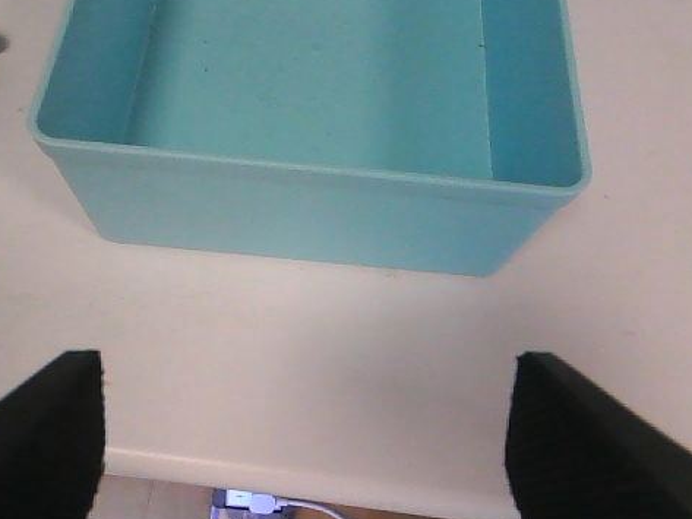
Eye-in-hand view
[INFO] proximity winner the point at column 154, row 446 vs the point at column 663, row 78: the point at column 154, row 446
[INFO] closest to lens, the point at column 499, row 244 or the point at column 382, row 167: the point at column 499, row 244
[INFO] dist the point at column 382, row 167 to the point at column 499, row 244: 10 cm
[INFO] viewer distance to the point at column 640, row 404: 38 cm
